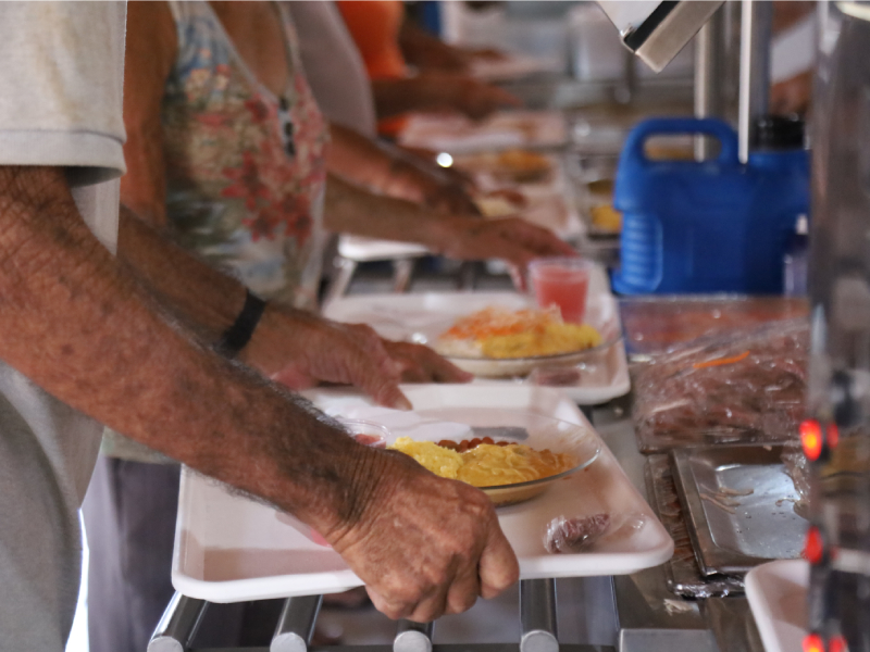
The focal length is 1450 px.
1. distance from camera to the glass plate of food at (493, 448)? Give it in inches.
about 50.0 inches
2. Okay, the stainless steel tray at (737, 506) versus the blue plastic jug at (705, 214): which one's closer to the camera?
the stainless steel tray
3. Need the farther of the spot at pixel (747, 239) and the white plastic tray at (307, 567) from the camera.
the spot at pixel (747, 239)
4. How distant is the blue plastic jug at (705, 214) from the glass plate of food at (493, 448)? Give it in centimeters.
about 65.8 centimeters
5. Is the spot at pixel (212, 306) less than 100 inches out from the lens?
yes
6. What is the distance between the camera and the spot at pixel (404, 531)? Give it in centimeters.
about 109.2 centimeters
